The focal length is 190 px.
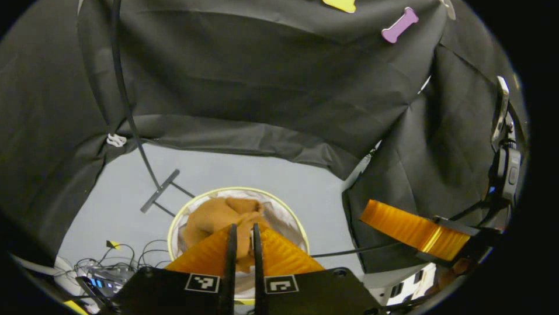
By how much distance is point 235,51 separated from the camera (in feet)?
1.717

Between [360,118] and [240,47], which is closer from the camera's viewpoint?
[240,47]

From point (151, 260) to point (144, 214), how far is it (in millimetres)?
260

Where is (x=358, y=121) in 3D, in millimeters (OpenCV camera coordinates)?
(413, -201, 878)

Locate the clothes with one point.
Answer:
(219, 217)

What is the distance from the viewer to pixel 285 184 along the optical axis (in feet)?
3.443

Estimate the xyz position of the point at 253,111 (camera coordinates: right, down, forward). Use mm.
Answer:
(-112, -232, 801)

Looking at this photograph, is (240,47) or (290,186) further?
(290,186)

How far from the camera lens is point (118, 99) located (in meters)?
0.552

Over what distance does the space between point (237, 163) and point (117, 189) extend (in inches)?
27.80

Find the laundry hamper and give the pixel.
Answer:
[181, 218]

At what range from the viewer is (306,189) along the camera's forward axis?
3.523 feet

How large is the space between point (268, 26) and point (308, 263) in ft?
2.148

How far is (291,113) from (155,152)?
2.630ft

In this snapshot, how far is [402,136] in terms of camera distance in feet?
2.538

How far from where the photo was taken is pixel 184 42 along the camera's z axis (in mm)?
448

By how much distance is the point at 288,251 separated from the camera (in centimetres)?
9.8

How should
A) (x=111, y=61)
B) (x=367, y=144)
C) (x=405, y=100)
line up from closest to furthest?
(x=111, y=61) < (x=405, y=100) < (x=367, y=144)

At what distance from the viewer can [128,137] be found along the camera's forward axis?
766 mm
